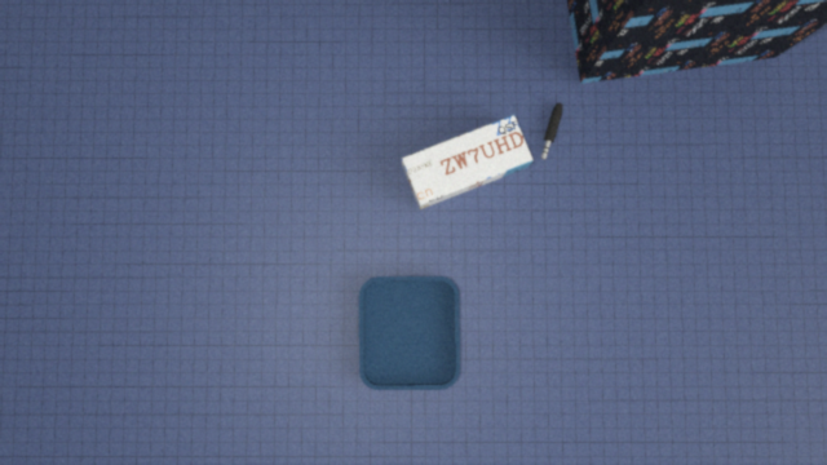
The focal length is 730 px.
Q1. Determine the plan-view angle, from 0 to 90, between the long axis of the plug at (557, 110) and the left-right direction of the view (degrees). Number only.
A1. 73

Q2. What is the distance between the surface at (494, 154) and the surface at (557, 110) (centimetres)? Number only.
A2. 6.3

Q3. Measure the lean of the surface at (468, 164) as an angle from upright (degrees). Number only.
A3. 90

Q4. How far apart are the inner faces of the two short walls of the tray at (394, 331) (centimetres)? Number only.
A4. 7.2

